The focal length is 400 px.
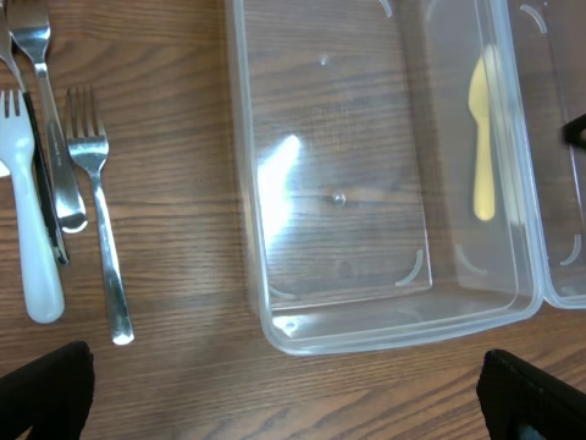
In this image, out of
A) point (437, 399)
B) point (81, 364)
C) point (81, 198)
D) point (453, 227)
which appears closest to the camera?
point (81, 364)

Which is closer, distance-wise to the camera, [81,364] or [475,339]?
[81,364]

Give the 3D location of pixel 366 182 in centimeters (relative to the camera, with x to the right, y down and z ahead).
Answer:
(6.2, -3.2, 33.8)

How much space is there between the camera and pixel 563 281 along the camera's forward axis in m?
0.380

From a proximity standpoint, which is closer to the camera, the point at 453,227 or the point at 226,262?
the point at 226,262

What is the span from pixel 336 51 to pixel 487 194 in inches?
6.85

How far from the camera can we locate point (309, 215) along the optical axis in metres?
0.319

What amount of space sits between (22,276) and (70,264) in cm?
2.9

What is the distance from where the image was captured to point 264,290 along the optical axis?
8.16 inches

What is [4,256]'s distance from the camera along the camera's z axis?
0.254 m

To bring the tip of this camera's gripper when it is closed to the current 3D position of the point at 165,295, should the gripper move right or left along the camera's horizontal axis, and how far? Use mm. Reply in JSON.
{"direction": "left", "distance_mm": 88}

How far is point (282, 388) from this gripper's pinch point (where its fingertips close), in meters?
0.221

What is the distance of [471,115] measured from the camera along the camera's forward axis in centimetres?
31.4

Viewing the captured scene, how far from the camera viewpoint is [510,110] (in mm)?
268

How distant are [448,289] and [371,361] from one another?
94 mm

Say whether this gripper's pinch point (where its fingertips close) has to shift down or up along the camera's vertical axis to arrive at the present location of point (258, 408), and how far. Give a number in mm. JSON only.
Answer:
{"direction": "down", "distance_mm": 104}

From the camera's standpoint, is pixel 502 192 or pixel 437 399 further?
pixel 437 399

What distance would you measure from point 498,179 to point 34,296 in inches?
12.62

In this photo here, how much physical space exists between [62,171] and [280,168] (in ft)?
0.508

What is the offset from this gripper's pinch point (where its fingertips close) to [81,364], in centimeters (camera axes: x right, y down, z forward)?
(-4.6, -0.1, -0.6)

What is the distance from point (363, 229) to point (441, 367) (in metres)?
0.135

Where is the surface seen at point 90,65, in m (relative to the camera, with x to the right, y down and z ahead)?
(-0.147, -0.113, 0.285)

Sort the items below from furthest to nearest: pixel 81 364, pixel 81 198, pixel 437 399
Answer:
1. pixel 437 399
2. pixel 81 198
3. pixel 81 364

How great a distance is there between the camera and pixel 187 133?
30.0 cm

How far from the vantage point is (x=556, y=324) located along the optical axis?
1.242 ft

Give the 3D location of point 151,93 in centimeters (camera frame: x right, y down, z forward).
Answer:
(-10.6, -9.5, 29.6)

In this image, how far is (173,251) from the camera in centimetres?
28.6
